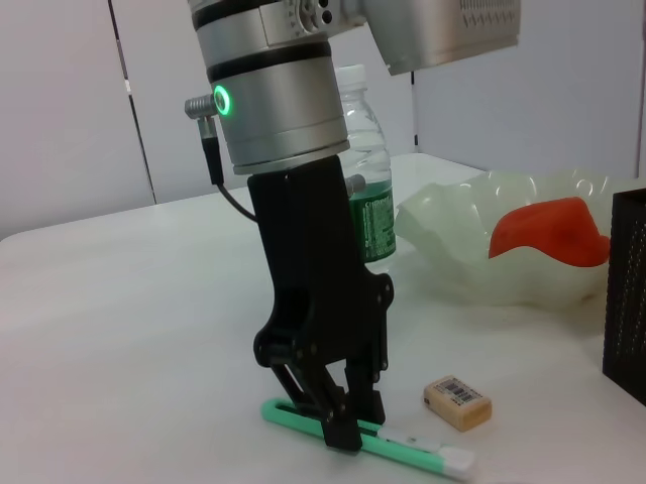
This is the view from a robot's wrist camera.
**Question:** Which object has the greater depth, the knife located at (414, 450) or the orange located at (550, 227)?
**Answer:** the orange

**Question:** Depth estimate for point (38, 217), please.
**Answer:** 81.1 cm

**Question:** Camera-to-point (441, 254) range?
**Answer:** 43.4 cm

